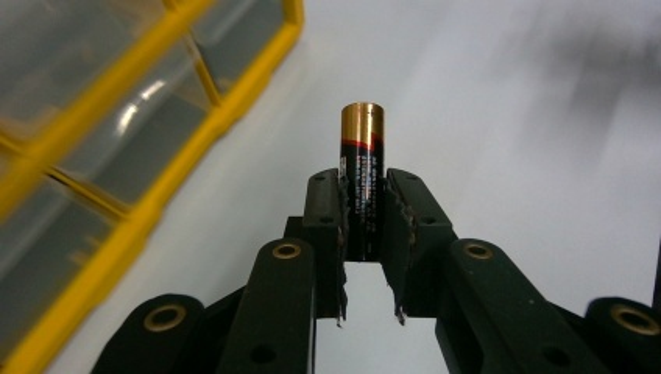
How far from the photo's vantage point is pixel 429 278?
76 mm

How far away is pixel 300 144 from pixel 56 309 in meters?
0.217

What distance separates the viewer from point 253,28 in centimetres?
29.5

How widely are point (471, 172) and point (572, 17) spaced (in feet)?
0.811

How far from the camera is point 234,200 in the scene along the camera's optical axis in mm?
290

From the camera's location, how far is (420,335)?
9.70 inches

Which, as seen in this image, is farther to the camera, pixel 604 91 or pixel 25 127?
pixel 604 91

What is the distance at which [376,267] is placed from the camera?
267mm

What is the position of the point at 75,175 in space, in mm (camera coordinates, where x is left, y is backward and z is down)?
(146, -192, -7)

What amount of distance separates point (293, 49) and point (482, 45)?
20.4 cm

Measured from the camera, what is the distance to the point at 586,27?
0.376 metres

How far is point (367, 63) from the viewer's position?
1.164ft

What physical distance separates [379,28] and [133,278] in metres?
0.343

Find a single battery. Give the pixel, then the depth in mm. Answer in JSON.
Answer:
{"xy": [362, 165], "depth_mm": 91}

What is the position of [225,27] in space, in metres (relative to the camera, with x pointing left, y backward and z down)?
(0.077, -0.247, -0.118)

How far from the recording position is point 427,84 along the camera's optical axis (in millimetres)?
343

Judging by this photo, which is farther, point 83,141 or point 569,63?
point 569,63

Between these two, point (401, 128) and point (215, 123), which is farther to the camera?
point (401, 128)
